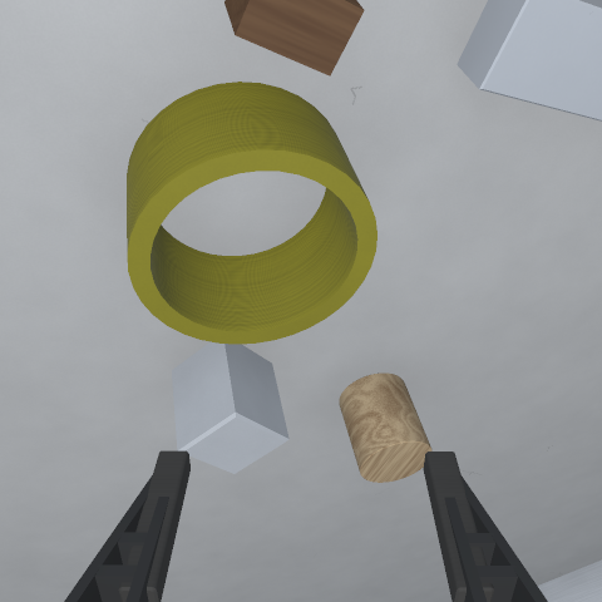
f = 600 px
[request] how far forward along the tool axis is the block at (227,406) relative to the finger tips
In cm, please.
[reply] 10.7
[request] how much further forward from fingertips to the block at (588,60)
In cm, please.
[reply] 12.5
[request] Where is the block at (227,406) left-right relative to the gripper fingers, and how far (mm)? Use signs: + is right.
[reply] -38
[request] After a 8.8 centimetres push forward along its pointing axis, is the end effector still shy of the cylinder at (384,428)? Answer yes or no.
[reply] yes
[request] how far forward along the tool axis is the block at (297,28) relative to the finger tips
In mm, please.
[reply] 92
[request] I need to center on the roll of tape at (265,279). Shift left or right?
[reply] left
